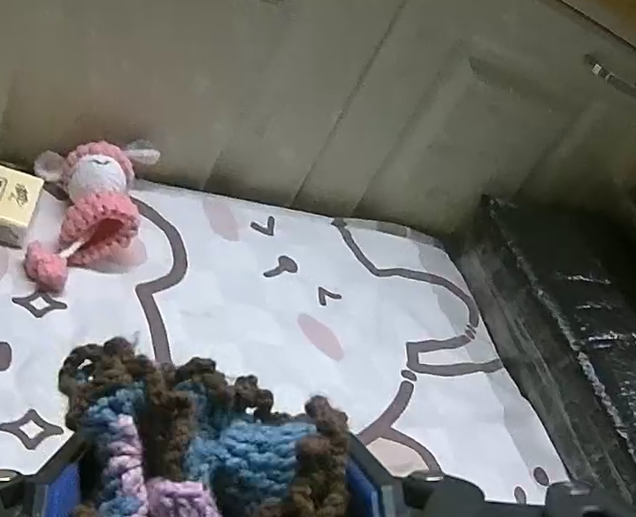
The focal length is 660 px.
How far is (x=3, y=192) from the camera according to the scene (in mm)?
423

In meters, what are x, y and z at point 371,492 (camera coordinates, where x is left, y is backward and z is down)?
(-0.010, -0.113, 0.041)

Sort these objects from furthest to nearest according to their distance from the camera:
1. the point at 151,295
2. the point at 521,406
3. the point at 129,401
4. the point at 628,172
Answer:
the point at 628,172 → the point at 521,406 → the point at 151,295 → the point at 129,401

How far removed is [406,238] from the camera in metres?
0.646

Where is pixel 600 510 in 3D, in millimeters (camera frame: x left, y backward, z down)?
(-44, -91, 37)

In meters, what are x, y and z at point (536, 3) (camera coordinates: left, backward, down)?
(-0.184, -0.505, -0.209)

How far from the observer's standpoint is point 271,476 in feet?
0.414

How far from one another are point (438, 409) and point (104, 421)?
15.94 inches

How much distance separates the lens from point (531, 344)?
56.5 cm

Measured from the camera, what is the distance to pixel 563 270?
0.598 metres

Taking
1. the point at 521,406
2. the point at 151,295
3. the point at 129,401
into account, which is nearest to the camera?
the point at 129,401

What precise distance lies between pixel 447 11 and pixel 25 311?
37.7 centimetres

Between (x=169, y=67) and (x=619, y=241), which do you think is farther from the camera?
(x=619, y=241)

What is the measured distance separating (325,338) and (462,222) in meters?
0.242

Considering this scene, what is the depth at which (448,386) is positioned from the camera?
1.733 feet

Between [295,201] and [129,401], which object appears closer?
[129,401]

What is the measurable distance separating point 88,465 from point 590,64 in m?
0.582

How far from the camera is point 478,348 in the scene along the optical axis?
57.9 cm

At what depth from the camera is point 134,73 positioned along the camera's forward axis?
46.0cm

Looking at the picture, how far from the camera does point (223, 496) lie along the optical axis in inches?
4.86

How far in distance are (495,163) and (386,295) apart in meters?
0.179

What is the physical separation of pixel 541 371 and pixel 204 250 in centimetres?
30.4
